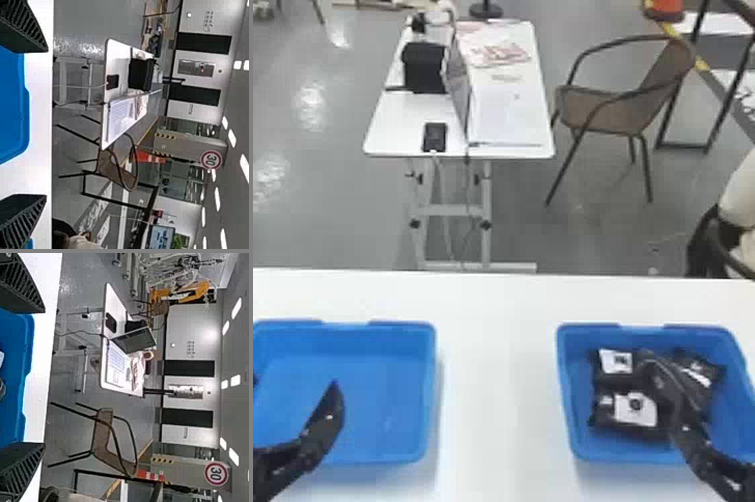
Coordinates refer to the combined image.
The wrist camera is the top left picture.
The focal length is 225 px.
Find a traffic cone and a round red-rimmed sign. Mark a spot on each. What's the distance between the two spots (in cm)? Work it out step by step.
Traffic cone: at (143, 157), depth ≈ 490.5 cm
Round red-rimmed sign: at (211, 160), depth ≈ 493.0 cm
Offset across the image ≈ 148.7 cm
Depth offset = 493.0 - 490.5 = 2.5 cm
Total distance = sqrt(offset across the image^2 + depth offset^2) = sqrt(148.7^2 + 2.5^2) = 148.7 cm
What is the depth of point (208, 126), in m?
9.892
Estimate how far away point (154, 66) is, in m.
1.569
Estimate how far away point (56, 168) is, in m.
2.169
